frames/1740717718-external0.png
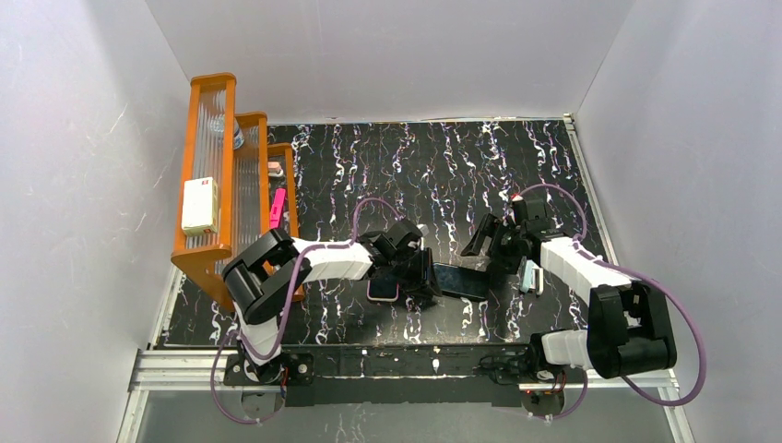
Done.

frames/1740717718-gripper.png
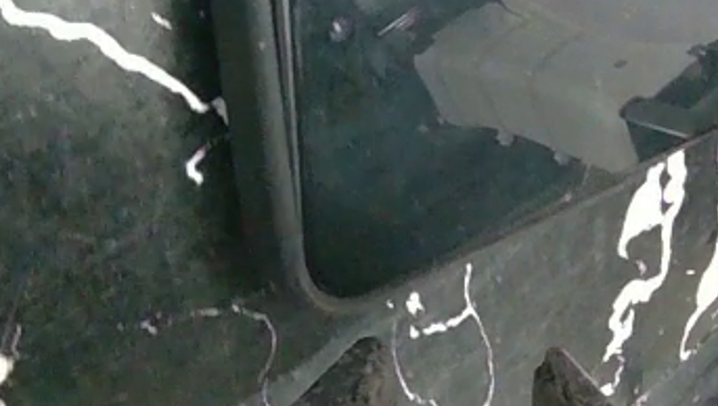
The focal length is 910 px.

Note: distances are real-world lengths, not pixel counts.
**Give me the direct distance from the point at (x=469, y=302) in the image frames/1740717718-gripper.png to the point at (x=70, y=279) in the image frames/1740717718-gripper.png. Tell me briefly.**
83 mm

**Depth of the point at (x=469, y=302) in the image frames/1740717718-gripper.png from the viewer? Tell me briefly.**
177 mm from the camera.

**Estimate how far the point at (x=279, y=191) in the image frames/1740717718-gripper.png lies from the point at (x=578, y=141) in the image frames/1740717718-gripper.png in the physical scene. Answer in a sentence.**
I get 62 mm.

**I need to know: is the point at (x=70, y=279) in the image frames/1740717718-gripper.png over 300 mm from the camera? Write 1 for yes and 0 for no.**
0

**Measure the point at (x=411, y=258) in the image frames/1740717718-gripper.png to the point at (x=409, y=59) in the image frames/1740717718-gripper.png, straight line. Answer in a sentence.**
They're about 34 mm apart.

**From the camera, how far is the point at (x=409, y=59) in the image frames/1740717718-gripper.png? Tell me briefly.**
Looks like 126 mm.

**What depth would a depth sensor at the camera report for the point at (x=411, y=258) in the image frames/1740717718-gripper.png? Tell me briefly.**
145 mm or so.

